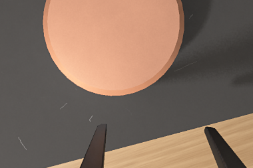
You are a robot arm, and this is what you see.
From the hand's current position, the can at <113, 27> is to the left.
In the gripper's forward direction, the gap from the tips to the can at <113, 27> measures 1.1 inches.
